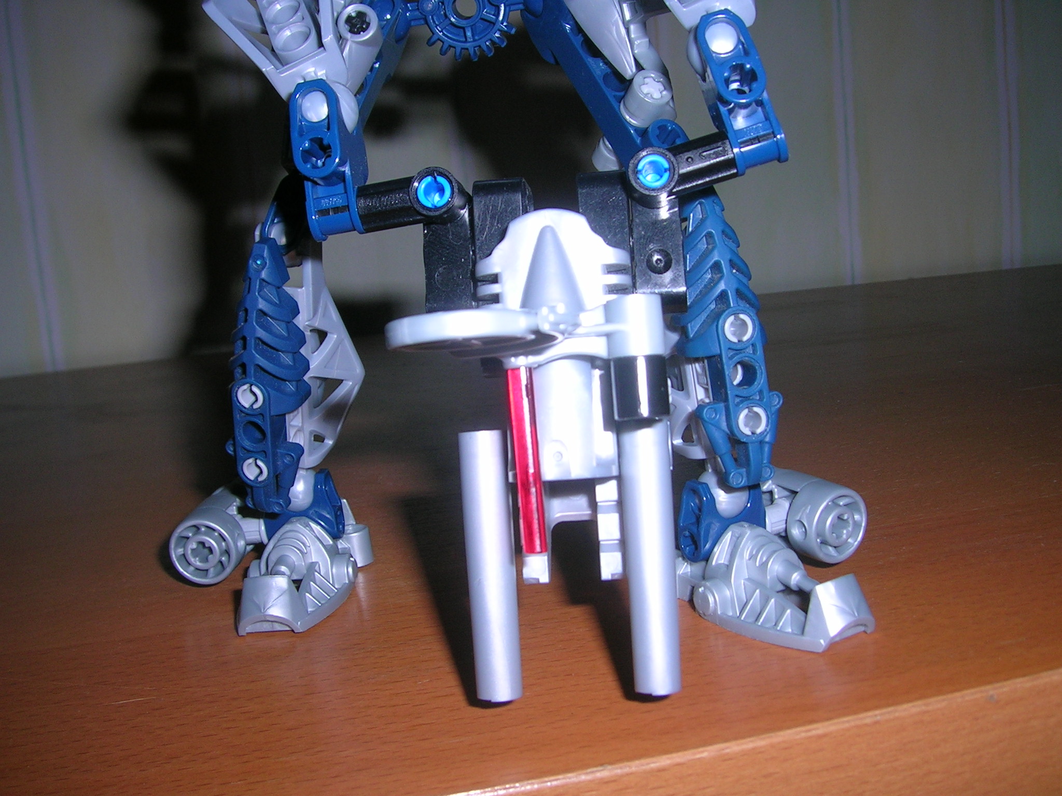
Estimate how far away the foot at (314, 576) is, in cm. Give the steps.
Endpoints: (238, 633), (366, 528)
Physical span ~ 3.3 cm
Span in pixels = sqrt((366 - 238)**2 + (633 - 528)**2) = 166 px
Focal length ~ 1070 px
Distance = focal length * physical span / span in pixels = 1070 * 3.3 / 166 = 21.3 cm
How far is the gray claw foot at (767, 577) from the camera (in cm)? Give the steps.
Endpoints: (678, 558), (838, 640)
Physical span ~ 3.1 cm
Span in pixels = sqrt((838 - 678)**2 + (640 - 558)**2) = 180 px
Distance = focal length * physical span / span in pixels = 1070 * 3.1 / 180 = 18.4 cm
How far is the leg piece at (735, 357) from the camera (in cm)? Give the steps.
Endpoints: (686, 201), (754, 486)
Physical span ~ 5.1 cm
Span in pixels = sqrt((754 - 686)**2 + (486 - 201)**2) = 293 px
Distance = focal length * physical span / span in pixels = 1070 * 5.1 / 293 = 18.6 cm
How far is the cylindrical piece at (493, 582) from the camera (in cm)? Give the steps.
Endpoints: (480, 430), (502, 701)
Physical span ~ 3.7 cm
Span in pixels = sqrt((502 - 480)**2 + (701 - 430)**2) = 272 px
Distance = focal length * physical span / span in pixels = 1070 * 3.7 / 272 = 14.6 cm
